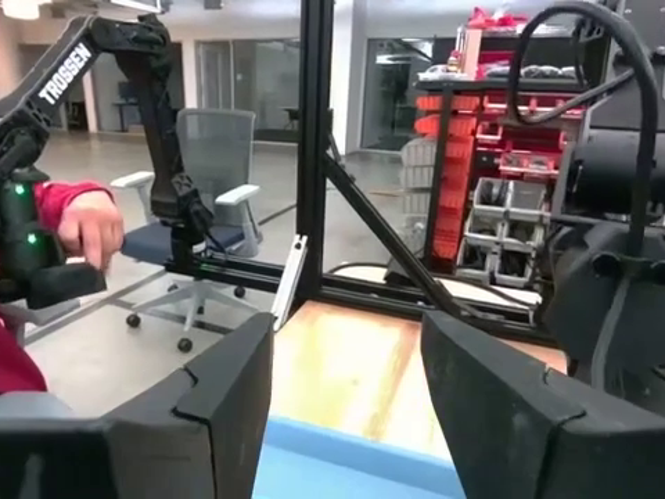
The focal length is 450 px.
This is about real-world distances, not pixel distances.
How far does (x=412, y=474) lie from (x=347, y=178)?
1.318 ft

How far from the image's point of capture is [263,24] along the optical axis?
5030mm

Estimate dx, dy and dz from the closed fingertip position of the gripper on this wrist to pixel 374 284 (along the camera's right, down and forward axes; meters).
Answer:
(0.064, 0.038, 0.632)

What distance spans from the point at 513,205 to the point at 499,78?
625 millimetres

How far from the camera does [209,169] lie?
227.1 cm

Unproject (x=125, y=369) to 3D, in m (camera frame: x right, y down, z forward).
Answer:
(-0.885, 0.511, 1.845)

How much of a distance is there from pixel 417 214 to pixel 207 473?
109.94 inches

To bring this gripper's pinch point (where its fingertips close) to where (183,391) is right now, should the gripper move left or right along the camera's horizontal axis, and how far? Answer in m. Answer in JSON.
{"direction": "left", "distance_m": 0.025}

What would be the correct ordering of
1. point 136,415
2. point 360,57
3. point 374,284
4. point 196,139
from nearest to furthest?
point 136,415 < point 374,284 < point 196,139 < point 360,57

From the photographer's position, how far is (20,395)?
704 millimetres

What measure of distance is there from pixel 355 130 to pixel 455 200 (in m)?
3.20

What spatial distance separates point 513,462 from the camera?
0.229 feet

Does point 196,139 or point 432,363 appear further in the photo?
point 196,139

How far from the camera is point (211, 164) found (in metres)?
2.27

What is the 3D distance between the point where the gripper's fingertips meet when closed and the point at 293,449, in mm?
359

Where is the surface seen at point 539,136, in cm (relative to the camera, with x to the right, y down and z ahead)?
(99.3, -54.5, 222.7)

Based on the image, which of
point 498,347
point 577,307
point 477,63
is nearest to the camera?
point 498,347

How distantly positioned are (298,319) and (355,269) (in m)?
0.19

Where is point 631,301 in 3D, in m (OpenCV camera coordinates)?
(0.156, 0.027, 0.244)

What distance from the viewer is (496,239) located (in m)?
2.24

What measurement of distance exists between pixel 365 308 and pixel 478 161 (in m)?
1.96

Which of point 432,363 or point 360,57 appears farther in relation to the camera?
point 360,57

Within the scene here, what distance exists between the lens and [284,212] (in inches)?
150.51

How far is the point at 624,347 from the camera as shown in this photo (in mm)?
248

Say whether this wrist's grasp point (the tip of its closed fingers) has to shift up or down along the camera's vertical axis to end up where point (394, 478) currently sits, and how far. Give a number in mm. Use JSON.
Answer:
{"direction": "down", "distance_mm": 185}

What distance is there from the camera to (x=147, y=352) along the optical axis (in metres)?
1.98

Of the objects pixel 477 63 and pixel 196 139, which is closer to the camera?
pixel 196 139
